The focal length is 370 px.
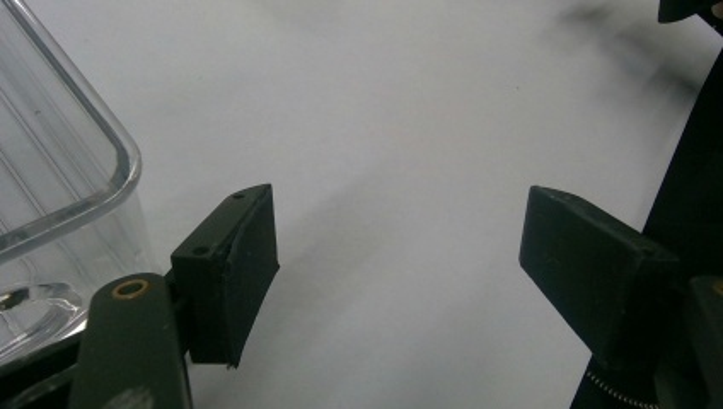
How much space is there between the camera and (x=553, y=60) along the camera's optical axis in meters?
0.27

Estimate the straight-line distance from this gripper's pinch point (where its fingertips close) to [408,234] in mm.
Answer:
55

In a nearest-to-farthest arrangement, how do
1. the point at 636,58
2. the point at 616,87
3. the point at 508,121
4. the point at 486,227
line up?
the point at 486,227
the point at 508,121
the point at 616,87
the point at 636,58

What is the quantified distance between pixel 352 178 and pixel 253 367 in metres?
0.09

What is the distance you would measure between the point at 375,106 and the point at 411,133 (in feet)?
0.08

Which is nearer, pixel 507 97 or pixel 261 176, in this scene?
pixel 261 176

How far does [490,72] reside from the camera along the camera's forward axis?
23.9cm

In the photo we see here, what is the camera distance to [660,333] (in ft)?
0.23

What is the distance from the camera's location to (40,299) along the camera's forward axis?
0.377 ft

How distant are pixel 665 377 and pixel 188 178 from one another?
5.91 inches

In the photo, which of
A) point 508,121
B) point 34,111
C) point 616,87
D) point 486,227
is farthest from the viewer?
point 616,87

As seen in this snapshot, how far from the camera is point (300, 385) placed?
0.12 m

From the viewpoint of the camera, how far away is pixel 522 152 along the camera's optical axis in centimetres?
21.5

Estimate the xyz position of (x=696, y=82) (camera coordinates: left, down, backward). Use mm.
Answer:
(-305, -111, -335)

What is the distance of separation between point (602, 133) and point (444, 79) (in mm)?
123

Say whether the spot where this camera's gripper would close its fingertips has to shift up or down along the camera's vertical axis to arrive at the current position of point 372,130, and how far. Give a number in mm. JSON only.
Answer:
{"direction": "up", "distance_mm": 39}

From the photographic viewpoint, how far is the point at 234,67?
0.568 feet

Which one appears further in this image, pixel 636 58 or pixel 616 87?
pixel 636 58

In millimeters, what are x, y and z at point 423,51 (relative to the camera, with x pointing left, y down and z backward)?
(-38, -93, -225)

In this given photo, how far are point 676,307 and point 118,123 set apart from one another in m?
0.18

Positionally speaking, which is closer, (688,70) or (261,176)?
(261,176)

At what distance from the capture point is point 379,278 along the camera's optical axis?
151 millimetres

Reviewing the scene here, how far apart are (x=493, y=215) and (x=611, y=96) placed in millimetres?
176

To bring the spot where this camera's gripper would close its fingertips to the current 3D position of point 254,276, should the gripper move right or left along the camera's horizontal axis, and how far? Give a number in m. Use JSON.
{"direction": "left", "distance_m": 0.034}

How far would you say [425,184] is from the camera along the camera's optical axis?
0.18 metres

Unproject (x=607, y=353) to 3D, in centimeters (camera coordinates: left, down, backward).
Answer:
(-4.9, 3.0, -7.3)

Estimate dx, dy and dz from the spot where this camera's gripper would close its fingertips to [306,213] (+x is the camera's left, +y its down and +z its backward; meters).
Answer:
(0.033, 0.002, -0.041)
